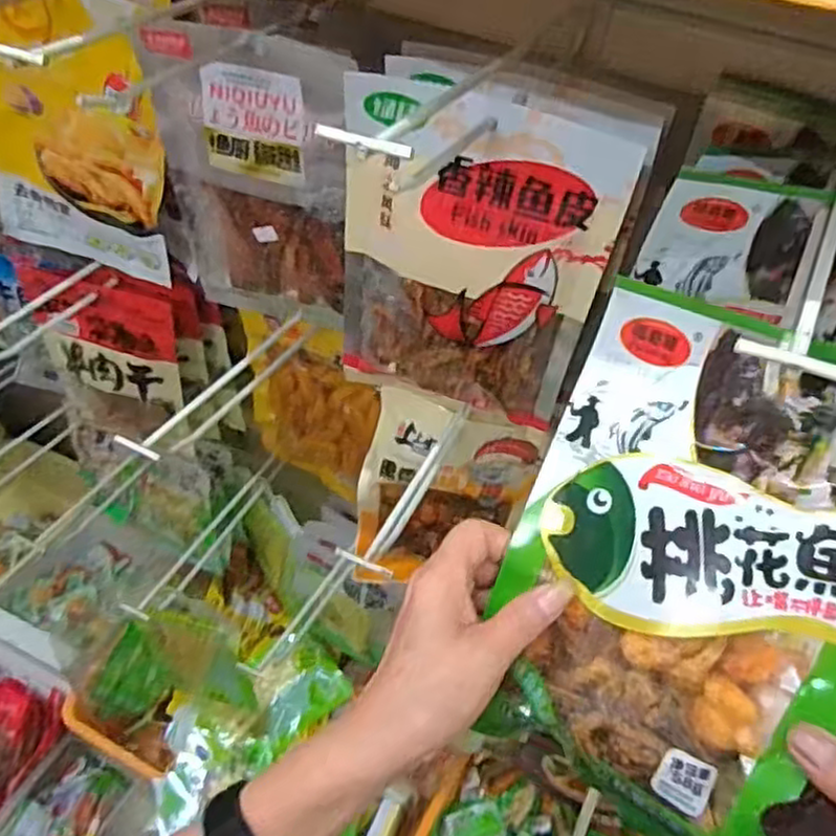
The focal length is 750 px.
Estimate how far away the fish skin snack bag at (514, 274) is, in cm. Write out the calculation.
Edge pixels: (344, 85), (641, 173)
True span ≈ 20.5 cm
Apparent span = sqrt((641 - 344)^2 + (173 - 85)^2) = 310 px
Depth = focal length * true span / apparent span = 750 * 20.5 / 310 = 49.6 cm
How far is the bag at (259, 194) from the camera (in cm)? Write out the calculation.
Edge pixels: (246, 30), (246, 308)
True span ≈ 21.9 cm
Apparent span = 308 - 30 = 278 px
Depth = focal length * true span / apparent span = 750 * 21.9 / 278 = 59.1 cm
